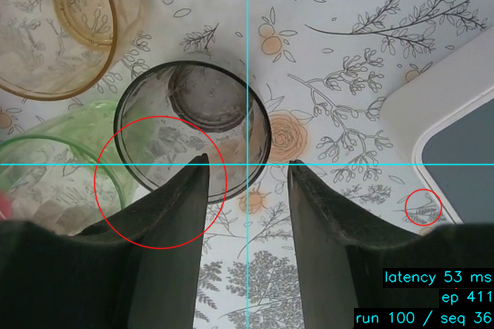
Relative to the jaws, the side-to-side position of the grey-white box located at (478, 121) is 11.6 centimetres right.
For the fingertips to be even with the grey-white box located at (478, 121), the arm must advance 3.4 centimetres.
